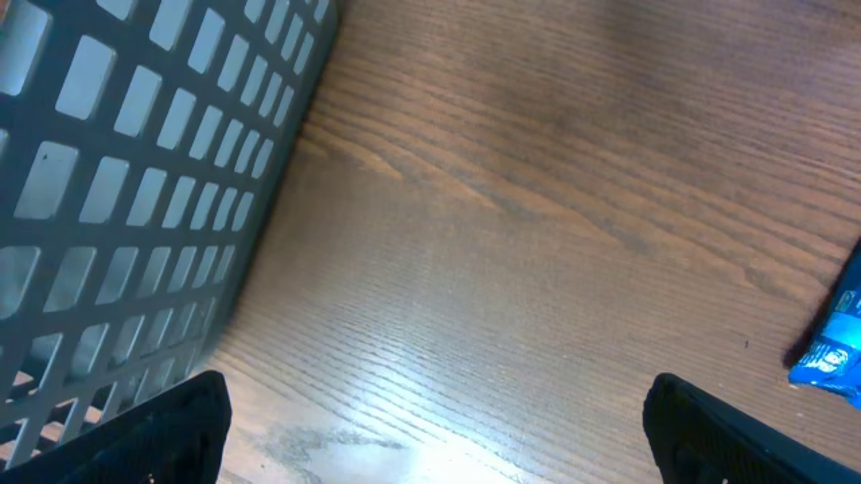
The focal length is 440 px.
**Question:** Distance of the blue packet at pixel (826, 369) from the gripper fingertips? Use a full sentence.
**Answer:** Right now, the blue packet at pixel (826, 369) is 29.9cm from the gripper tips.

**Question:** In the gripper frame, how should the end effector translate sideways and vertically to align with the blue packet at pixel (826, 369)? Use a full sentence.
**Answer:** The in-plane displacement from the gripper axis to the blue packet at pixel (826, 369) amounts to 24.2cm to the right and 11.4cm down.

